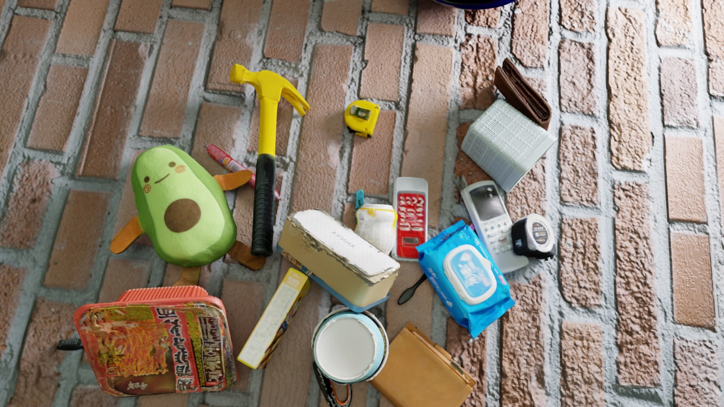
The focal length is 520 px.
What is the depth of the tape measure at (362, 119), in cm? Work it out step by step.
Edges: (366, 100), (355, 134)
True size ≈ 5.9 cm
Apparent size = √((366 - 355)² + (134 - 100)²) = 36 px
Distance = focal length × true size / apparent size = 520 × 5.9 / 36 = 85.2 cm
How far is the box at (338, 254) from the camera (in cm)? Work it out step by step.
Edges: (284, 222), (388, 295)
True size ≈ 17.7 cm
Apparent size = √((388 - 284)² + (295 - 222)²) = 127 px
Distance = focal length × true size / apparent size = 520 × 17.7 / 127 = 72.5 cm
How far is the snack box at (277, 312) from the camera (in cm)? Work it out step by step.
Edges: (302, 273), (248, 367)
True size ≈ 15.3 cm
Apparent size = √((302 - 248)² + (367 - 273)²) = 108 px
Distance = focal length × true size / apparent size = 520 × 15.3 / 108 = 73.7 cm
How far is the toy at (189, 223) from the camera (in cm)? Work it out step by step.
Edges: (207, 171), (174, 285)
True size ≈ 17.5 cm
Apparent size = √((207 - 174)² + (285 - 171)²) = 119 px
Distance = focal length × true size / apparent size = 520 × 17.5 / 119 = 76.5 cm
